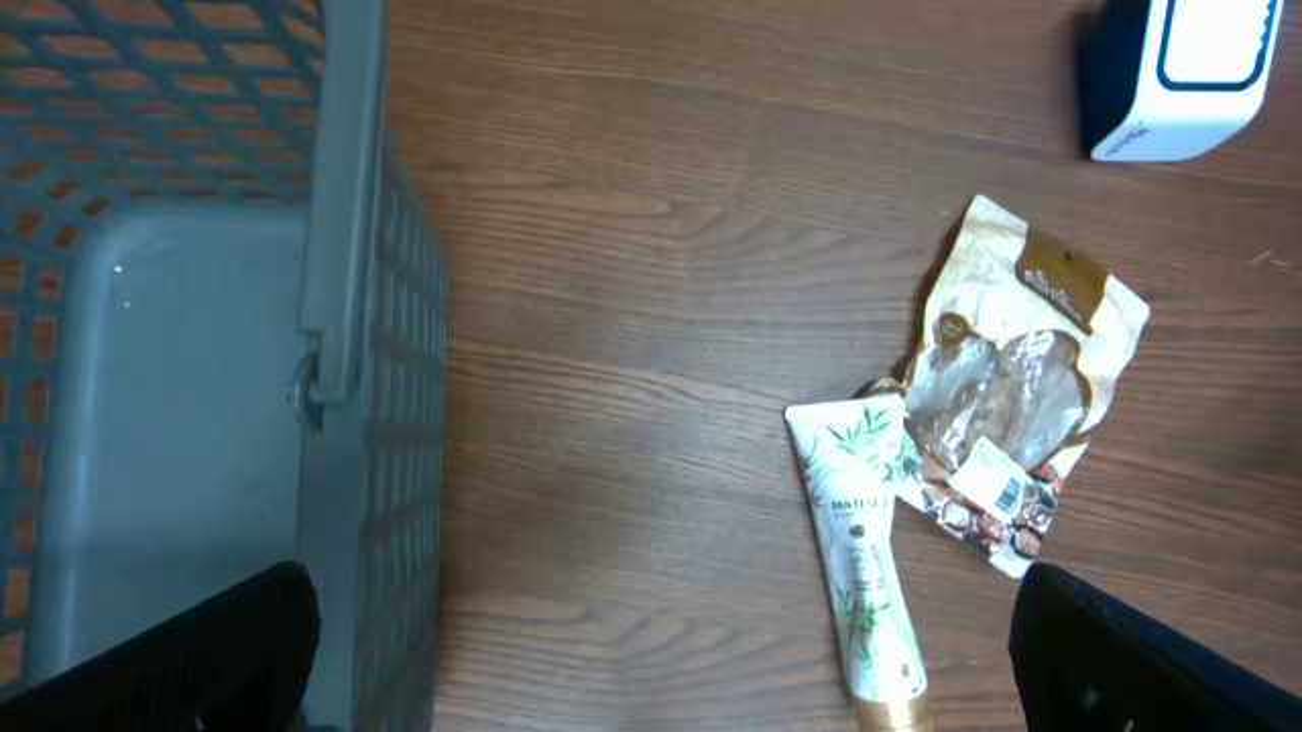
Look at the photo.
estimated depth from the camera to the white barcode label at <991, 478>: 433 mm
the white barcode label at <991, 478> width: 46 mm
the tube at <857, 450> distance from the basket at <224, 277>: 436 mm
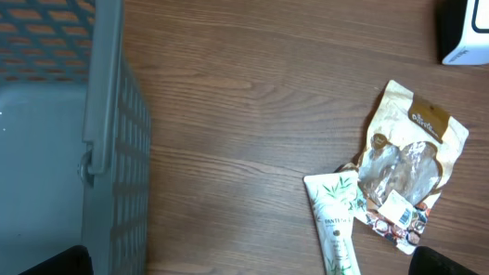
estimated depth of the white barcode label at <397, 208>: 435 mm
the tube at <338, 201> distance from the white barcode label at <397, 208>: 90 mm
